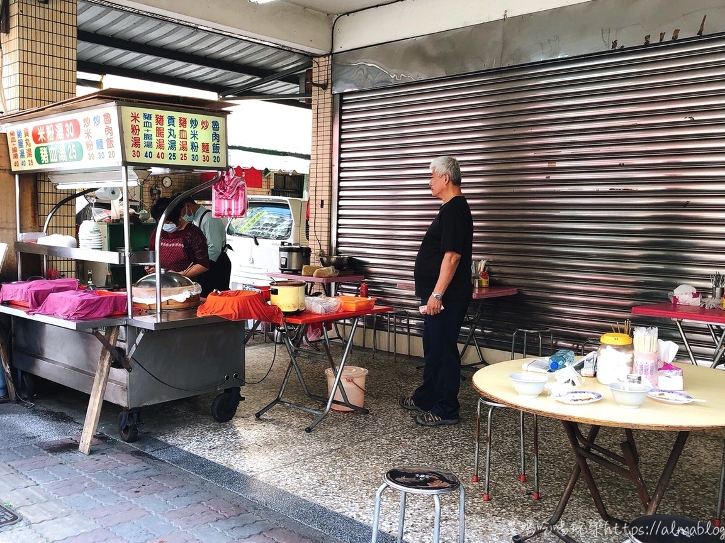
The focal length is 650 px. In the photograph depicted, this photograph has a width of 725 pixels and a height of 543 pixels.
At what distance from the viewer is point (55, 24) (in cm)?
624

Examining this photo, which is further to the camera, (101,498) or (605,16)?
(605,16)

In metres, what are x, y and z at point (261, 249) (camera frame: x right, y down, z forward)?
(-1.50, -0.33, 9.67)

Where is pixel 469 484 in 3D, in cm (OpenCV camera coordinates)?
(67, 132, 402)

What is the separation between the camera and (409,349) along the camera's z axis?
7905 mm

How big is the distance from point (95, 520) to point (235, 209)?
2.56 meters

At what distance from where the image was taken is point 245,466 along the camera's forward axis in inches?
172

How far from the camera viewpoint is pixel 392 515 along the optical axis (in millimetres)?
3627

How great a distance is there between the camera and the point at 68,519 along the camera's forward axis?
3514 mm

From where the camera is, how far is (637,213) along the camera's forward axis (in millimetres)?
6035

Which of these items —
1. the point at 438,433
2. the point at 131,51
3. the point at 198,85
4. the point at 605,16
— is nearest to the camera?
the point at 438,433

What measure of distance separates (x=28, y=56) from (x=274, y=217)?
4.62 metres

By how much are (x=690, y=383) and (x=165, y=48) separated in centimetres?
810

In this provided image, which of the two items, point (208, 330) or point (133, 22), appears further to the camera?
point (133, 22)

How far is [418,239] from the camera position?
25.9 ft

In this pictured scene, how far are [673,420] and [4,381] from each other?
550cm

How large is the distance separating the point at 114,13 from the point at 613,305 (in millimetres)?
6419

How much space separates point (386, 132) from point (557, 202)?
2564 mm

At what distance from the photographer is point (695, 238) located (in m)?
5.68

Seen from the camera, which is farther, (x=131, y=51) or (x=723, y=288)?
(x=131, y=51)

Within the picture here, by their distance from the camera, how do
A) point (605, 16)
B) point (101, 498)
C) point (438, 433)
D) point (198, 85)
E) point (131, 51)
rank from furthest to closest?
point (198, 85) > point (131, 51) > point (605, 16) > point (438, 433) > point (101, 498)

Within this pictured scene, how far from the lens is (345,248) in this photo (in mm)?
8787

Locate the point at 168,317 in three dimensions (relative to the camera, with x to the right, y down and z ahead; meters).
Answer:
(-1.38, 0.33, 4.63)
